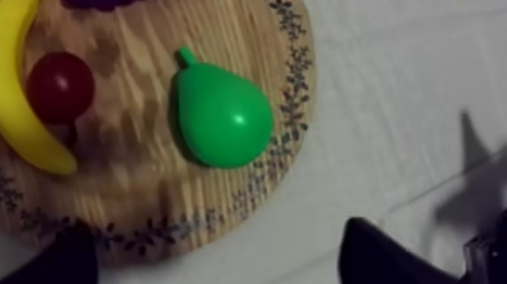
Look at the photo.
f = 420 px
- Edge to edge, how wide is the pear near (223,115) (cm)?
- about 7.7 centimeters
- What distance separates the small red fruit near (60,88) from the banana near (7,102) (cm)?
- about 4.2 centimeters
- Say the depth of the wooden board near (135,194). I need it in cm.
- about 33.0 centimeters
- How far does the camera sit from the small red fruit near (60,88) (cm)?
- about 27.7 centimeters
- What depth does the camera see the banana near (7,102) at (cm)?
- about 27.3 centimeters
